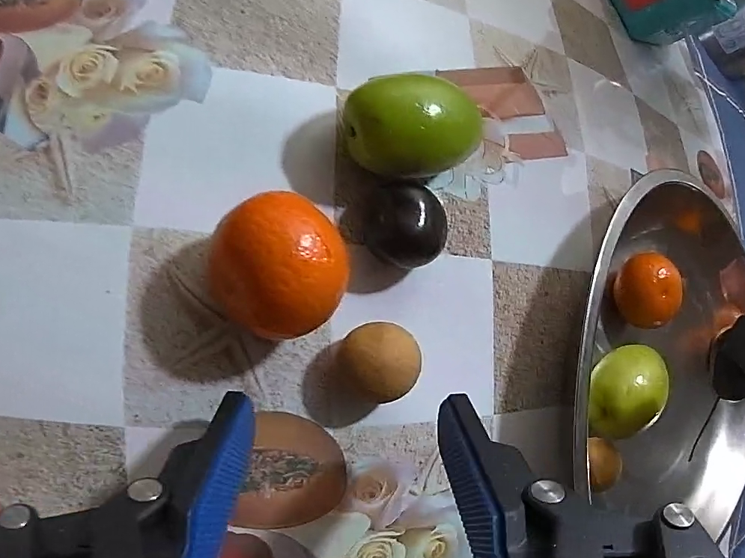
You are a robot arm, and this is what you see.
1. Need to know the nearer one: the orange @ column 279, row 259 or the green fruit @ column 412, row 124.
The orange
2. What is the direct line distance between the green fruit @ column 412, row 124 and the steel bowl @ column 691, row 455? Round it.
27 cm
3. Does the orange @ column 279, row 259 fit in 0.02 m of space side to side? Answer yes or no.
No
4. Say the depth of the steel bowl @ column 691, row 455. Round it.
22 cm
